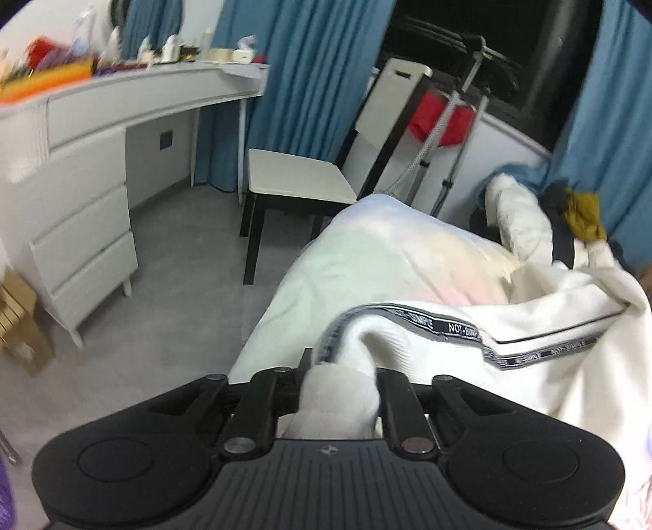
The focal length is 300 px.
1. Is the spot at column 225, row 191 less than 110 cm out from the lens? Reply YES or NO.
NO.
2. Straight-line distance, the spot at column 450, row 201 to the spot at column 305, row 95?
Around 99.0 cm.
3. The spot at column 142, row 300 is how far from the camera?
Around 105.9 cm.
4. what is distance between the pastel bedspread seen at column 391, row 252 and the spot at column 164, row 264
Around 115.9 cm.
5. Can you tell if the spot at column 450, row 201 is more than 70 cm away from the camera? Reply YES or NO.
YES.
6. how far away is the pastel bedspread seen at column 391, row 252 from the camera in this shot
Around 41.8 cm.
